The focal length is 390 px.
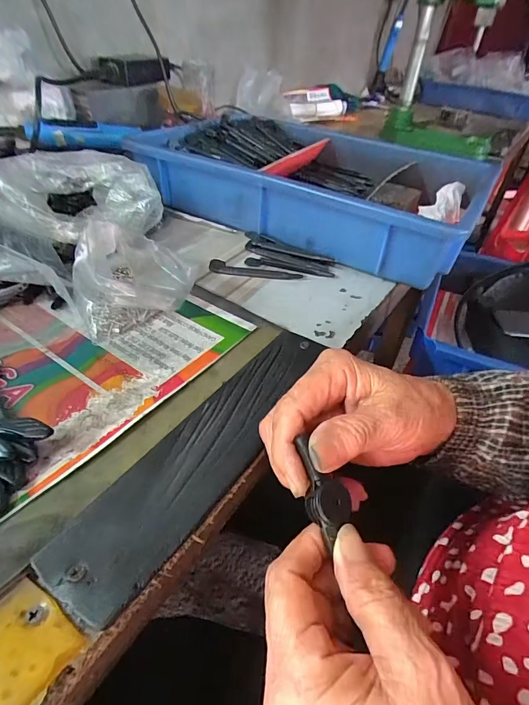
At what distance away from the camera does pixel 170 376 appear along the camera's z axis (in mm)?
287

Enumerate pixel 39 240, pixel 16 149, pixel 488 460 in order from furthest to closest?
pixel 16 149, pixel 39 240, pixel 488 460

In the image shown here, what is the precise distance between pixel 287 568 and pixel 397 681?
0.051 m

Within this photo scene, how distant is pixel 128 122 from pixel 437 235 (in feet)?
2.116

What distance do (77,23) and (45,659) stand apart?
970mm

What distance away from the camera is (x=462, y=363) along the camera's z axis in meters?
0.446

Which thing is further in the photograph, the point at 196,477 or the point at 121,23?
the point at 121,23

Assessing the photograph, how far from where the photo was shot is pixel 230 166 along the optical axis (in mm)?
449

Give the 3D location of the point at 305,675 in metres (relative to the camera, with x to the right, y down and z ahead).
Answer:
(0.014, 0.108, 0.129)

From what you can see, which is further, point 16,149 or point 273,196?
point 16,149

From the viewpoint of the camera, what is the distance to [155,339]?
0.319 m

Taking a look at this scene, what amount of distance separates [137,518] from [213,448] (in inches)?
2.20

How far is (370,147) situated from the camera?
61.2 cm

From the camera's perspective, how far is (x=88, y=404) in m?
0.261

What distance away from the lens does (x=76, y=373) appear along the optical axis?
0.283 metres

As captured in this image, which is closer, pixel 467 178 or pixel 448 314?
pixel 467 178

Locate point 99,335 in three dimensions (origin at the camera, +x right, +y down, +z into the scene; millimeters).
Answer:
(-134, -14, 315)

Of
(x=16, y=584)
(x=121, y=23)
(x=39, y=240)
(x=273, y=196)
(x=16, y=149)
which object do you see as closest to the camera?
(x=16, y=584)

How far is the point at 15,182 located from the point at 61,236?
0.079 meters

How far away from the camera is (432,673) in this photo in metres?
0.129

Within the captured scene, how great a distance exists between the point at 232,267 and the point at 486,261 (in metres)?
0.442

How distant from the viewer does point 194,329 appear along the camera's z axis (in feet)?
1.091

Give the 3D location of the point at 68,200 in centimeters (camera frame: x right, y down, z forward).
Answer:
(-23.8, -18.6, 47.1)
